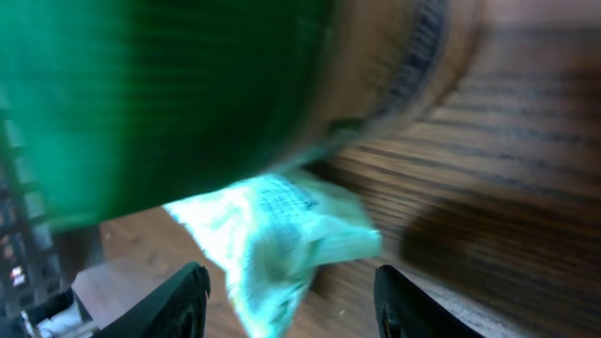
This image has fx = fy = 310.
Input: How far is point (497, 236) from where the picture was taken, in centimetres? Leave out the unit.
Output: 8.1
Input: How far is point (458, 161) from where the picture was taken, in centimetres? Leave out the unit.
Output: 8.3
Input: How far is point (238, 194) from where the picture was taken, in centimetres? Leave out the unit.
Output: 10.3
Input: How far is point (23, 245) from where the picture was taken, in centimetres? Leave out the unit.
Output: 30.5
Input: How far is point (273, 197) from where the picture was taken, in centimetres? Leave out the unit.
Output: 9.4
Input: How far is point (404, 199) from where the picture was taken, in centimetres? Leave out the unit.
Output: 9.6
